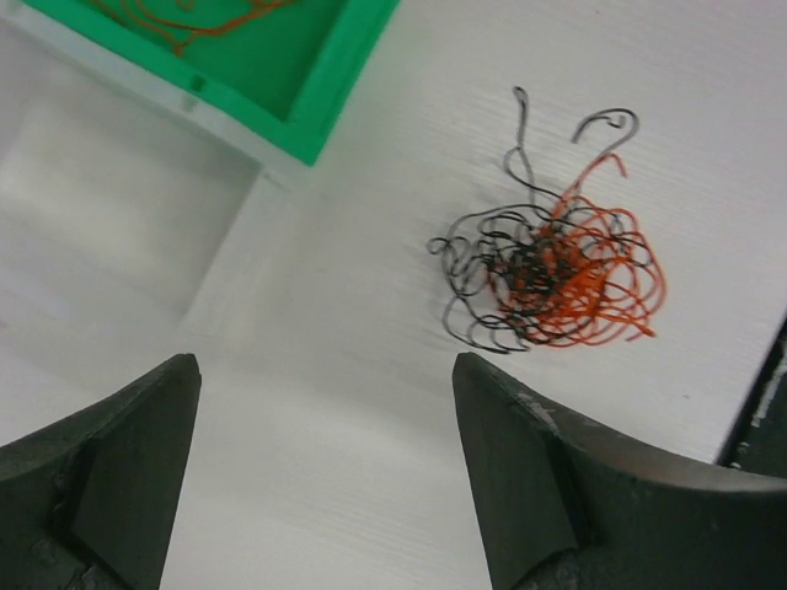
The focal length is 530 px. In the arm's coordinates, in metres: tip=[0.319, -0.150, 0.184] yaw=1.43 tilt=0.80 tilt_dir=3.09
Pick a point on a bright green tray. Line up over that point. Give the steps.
Bright green tray: pixel (274, 73)
Going straight down, the gripper lands at: (354, 303)
Offset right in the image ≈ -0.044 m
Offset up in the image ≈ 0.134 m
Image right, in the arm's axes = (cos(yaw), sin(yaw)) = (cos(1.43), sin(1.43)) = (0.140, 0.990)
Image up, in the arm's axes = (-sin(yaw), cos(yaw)) = (-0.990, 0.140)
Move = offset right * image right + offset up * image up = -0.044 * (0.140, 0.990) + 0.134 * (-0.990, 0.140) = (-0.139, -0.025) m
Goal = tip + move = (0.319, -0.150) + (-0.139, -0.025) = (0.180, -0.175) m
Distance to move = sqrt((-0.139)^2 + (-0.025)^2) = 0.141 m
Already lined up (within 0.02 m)? 0.141 >= 0.02, so no
